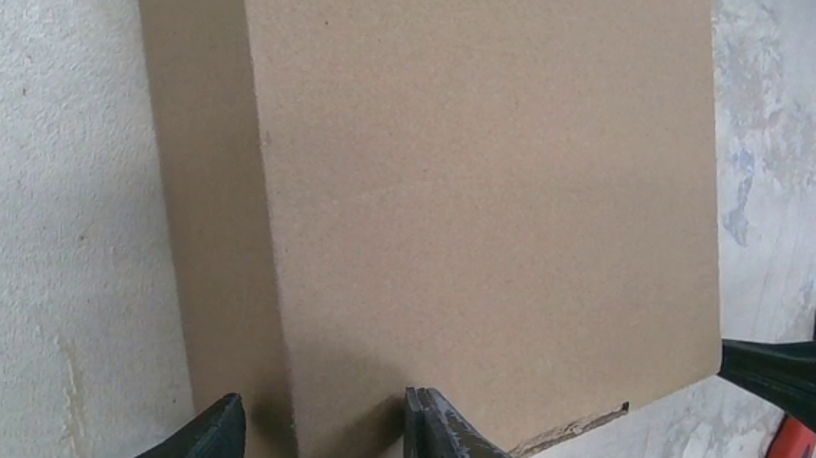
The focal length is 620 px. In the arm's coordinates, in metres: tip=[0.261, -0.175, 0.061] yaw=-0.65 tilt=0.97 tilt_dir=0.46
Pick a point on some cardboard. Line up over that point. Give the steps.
Cardboard: at (433, 104)
Going straight down, the gripper lands at: (331, 399)
Gap right in the picture ≈ 0.024 m
Gap up in the picture ≈ 0.072 m
Picture right, in the arm's axes = (cos(yaw), sin(yaw)) = (cos(-0.65), sin(-0.65)) = (0.796, -0.605)
Picture up, in the arm's axes = (-sin(yaw), cos(yaw)) = (0.605, 0.796)
Move = gap right × picture right + gap up × picture up = 0.024 × (0.796, -0.605) + 0.072 × (0.605, 0.796) = (0.063, 0.043) m
Goal = tip + move = (0.261, -0.175) + (0.063, 0.043) = (0.324, -0.132) m
Distance to move = √(0.063² + 0.043²) = 0.076 m
Lined up before moving (within 0.02 m)? 0.076 ≥ 0.02, so no
